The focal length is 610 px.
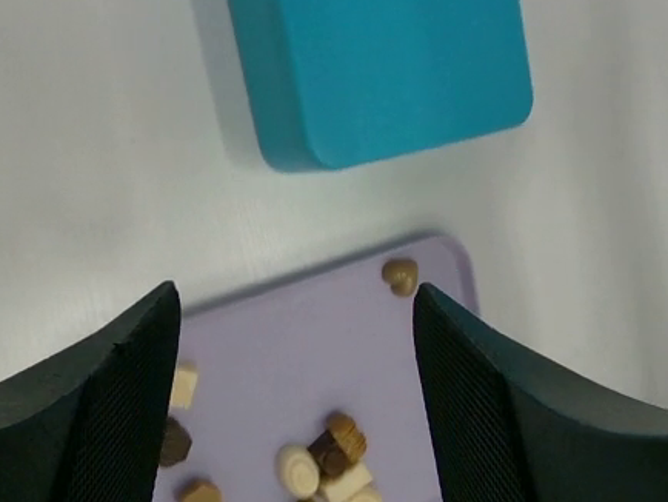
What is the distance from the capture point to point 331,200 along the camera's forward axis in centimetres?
41.9

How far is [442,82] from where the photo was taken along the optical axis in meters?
0.374

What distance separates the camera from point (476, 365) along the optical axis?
102mm

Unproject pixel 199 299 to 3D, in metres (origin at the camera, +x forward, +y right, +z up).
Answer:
(0.376, -0.084, -0.030)

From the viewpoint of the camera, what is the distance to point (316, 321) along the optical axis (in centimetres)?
41.6

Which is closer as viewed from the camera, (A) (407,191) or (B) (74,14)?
(B) (74,14)

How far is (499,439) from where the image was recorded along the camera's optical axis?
0.091m

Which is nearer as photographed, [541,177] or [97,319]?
[97,319]

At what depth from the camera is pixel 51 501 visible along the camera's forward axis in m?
0.073

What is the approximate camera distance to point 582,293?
554mm

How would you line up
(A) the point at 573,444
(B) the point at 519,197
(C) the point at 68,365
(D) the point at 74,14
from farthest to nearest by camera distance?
(B) the point at 519,197
(D) the point at 74,14
(C) the point at 68,365
(A) the point at 573,444

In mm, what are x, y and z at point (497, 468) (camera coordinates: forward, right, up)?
(92, 24, -32)

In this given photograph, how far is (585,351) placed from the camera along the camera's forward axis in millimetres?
561

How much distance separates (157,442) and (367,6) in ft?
0.947

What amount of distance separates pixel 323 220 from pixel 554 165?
0.232 m

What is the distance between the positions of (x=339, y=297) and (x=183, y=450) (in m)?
0.142

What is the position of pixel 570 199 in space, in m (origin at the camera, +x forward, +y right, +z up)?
(0.538, 0.208, 0.046)

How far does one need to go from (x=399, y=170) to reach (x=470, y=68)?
9.2 cm

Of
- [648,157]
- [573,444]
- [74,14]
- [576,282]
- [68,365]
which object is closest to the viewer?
[573,444]

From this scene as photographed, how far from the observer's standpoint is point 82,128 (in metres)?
0.334

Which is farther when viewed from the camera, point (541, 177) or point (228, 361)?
point (541, 177)

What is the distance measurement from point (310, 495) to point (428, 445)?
0.360 feet

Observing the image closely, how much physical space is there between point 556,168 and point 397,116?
228 mm
